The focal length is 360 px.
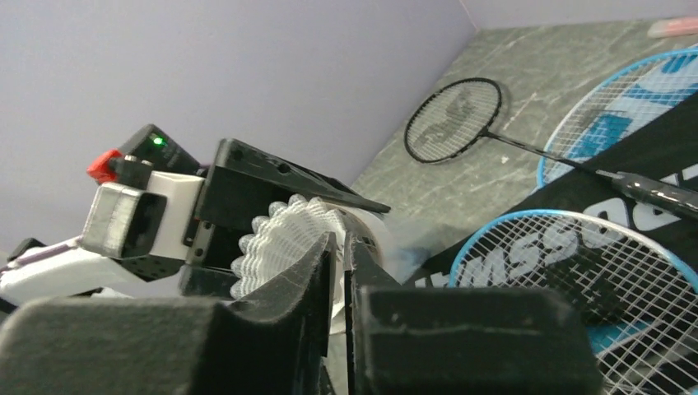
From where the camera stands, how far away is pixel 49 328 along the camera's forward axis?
0.107 feet

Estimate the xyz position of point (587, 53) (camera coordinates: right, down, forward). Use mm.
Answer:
(357, -220, 544)

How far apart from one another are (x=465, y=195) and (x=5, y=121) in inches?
29.66

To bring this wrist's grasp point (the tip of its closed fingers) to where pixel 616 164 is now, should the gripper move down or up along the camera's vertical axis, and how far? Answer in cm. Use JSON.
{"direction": "up", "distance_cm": 5.4}

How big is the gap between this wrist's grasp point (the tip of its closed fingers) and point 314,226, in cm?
4.3

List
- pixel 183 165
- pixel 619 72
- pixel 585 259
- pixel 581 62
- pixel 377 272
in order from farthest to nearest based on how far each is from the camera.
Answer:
pixel 581 62, pixel 619 72, pixel 585 259, pixel 183 165, pixel 377 272

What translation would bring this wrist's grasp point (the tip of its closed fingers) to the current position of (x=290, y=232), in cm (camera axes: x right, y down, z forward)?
(-2.9, 0.1, 3.9)

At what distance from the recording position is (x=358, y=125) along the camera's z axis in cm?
81.2

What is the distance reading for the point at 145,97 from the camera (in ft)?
2.102

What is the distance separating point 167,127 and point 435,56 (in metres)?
0.591

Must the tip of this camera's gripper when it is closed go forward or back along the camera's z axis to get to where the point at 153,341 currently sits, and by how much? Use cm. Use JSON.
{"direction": "back", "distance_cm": 11.4}

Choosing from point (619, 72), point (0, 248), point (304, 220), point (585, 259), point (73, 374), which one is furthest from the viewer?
point (0, 248)

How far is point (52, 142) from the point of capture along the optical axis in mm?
612

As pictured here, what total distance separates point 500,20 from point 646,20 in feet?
0.956

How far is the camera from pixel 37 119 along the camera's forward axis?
23.26 inches

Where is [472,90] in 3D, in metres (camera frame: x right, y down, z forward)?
(0.231, -0.208, 0.701)

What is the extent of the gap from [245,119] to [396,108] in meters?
0.339

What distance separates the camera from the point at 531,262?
0.400 m

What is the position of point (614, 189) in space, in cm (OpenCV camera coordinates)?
(27.6, -0.7, 37.7)

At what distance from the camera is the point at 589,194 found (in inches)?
15.46

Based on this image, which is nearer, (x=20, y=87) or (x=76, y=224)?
(x=20, y=87)

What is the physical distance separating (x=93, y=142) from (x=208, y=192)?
0.544m

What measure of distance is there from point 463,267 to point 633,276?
0.587ft

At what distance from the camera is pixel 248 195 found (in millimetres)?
263

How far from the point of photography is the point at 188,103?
67.0 centimetres

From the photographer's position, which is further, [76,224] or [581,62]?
[76,224]

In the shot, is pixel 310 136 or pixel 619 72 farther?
pixel 310 136
